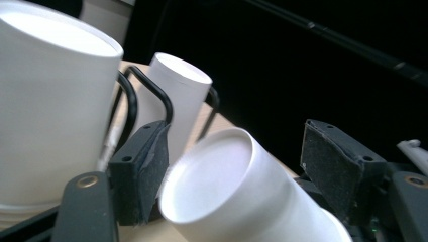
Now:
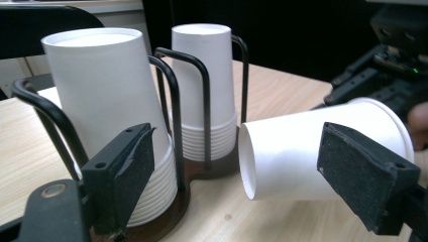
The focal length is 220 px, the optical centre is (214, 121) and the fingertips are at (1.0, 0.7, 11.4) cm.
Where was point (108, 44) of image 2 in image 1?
[82, 52]
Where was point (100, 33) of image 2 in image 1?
[75, 25]
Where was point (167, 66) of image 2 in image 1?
[133, 91]
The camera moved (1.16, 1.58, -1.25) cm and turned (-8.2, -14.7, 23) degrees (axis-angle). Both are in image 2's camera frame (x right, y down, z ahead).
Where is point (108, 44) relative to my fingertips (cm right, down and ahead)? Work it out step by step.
In image 1: (82, 52)
Lens distortion: small
Without the rotation = (82, 52) rotated by (8.2, 14.7, -23) degrees = (125, 70)
Disparity in y = 70 - 44 = 26 px
Pixels from centre = 70 - 121 = -51 px
Depth = (focal length * move down - pixels from centre * move ahead) / disparity = (220 * 1.58 - (-51) * (-1.25)) / 26 = (347.6 - 63.75) / 26 = 283.85 / 26 = 10.9 cm
Right of the camera = (x - centre x) * depth / focal length = (108 - 214) * 10.9 / 220 = -5.3 cm
Down from the camera = (y - centre y) * depth / focal length = (44 - 121) * 10.9 / 220 = -3.8 cm
Offset = (right, down, depth) - fingertips = (-5.3, -3.8, 10.9) - (1.0, 0.7, 11.4) = (-6.3, -4.5, -0.5) cm
Is that point where the fingertips would close? no
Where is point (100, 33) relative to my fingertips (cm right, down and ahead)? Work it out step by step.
In image 1: (75, 25)
Lens distortion: small
Without the rotation = (75, 25) rotated by (8.2, 14.7, -23) degrees = (109, 50)
Disparity in y = 50 - 33 = 17 px
Pixels from centre = 50 - 121 = -71 px
Depth = (focal length * move down - pixels from centre * move ahead) / disparity = (220 * 1.58 - (-71) * (-1.25)) / 17 = (347.6 - 88.75) / 17 = 258.85 / 17 = 15.2 cm
Right of the camera = (x - centre x) * depth / focal length = (100 - 214) * 15.2 / 220 = -7.9 cm
Down from the camera = (y - centre y) * depth / focal length = (33 - 121) * 15.2 / 220 = -6.1 cm
Offset = (right, down, depth) - fingertips = (-7.9, -6.1, 15.2) - (1.0, 0.7, 11.4) = (-8.9, -6.8, 3.8) cm
Is that point where the fingertips would close? no
